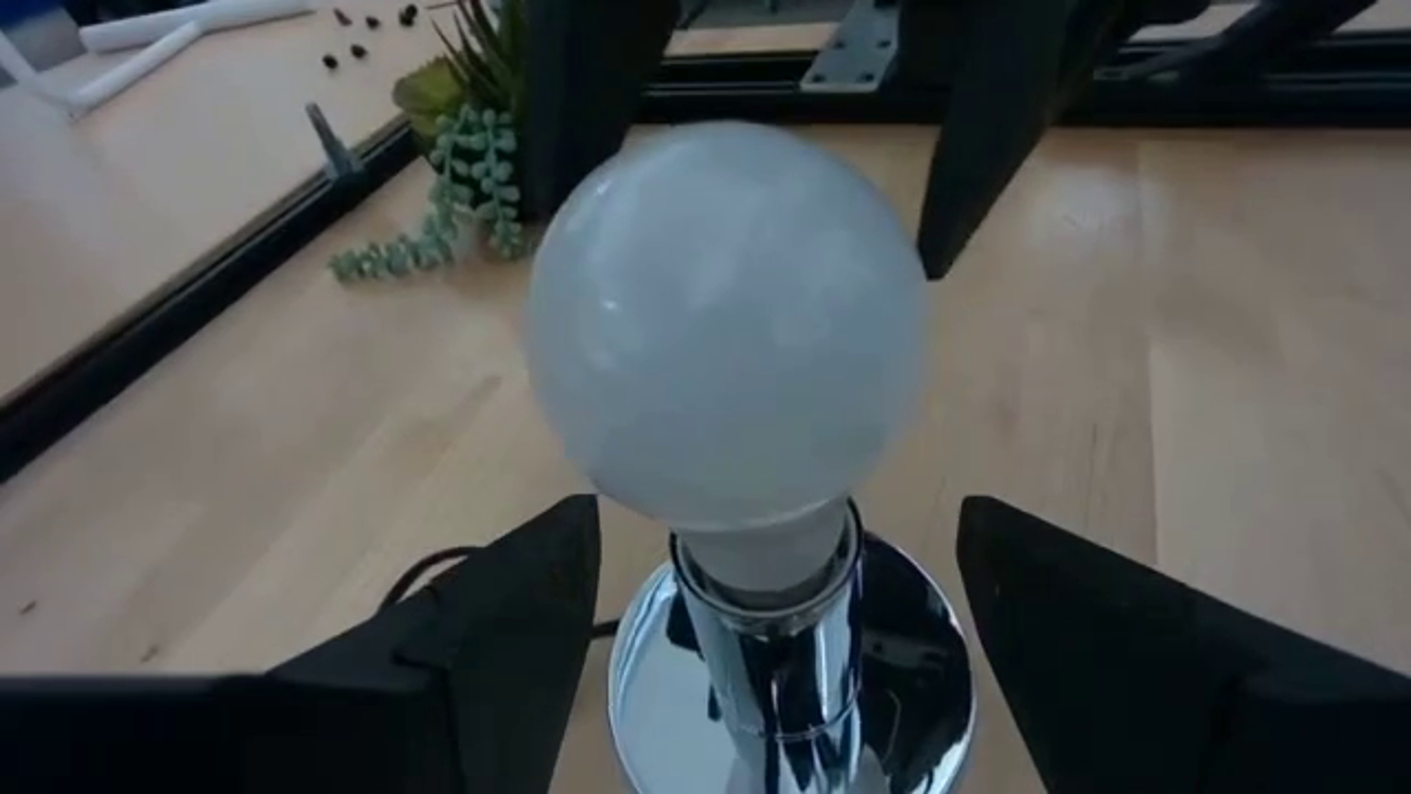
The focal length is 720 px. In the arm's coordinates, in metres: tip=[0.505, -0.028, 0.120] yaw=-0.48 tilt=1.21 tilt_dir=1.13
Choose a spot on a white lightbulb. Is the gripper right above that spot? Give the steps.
White lightbulb: at (728, 331)
Where the gripper would land: (777, 528)
Error right in the picture: about -0.004 m
Error up in the picture: about -0.003 m
Picture right, in the arm's axes = (cos(yaw), sin(yaw)) = (cos(-0.48), sin(-0.48)) = (0.887, -0.462)
Picture up, in the arm's axes = (-sin(yaw), cos(yaw)) = (0.462, 0.887)
Move = error right * picture right + error up * picture up = -0.004 * (0.887, -0.462) + (-0.003) * (0.462, 0.887) = (-0.005, -0.001) m
New position = tip + move = (0.505, -0.028) + (-0.005, -0.001) = (0.500, -0.029) m
Length of the move = sqrt((-0.005)^2 + (-0.001)^2) = 0.005 m
Lined up (within 0.02 m)? 0.005 < 0.02, so yes
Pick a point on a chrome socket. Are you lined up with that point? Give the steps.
Chrome socket: at (759, 649)
Where the gripper would land: (777, 528)
Error right in the picture: about -0.006 m
Error up in the picture: about 0.009 m (measured in the arm's xy plane; from this camera angle, the point appears below the landing spot)
Picture right, in the arm's axes = (cos(yaw), sin(yaw)) = (cos(-0.48), sin(-0.48)) = (0.887, -0.462)
Picture up, in the arm's axes = (-sin(yaw), cos(yaw)) = (0.462, 0.887)
Move = error right * picture right + error up * picture up = -0.006 * (0.887, -0.462) + 0.009 * (0.462, 0.887) = (-0.001, 0.011) m
New position = tip + move = (0.505, -0.028) + (-0.001, 0.011) = (0.504, -0.017) m
Length of the move = sqrt((-0.001)^2 + 0.011^2) = 0.011 m
Lined up (within 0.02 m)? 0.011 < 0.02, so yes
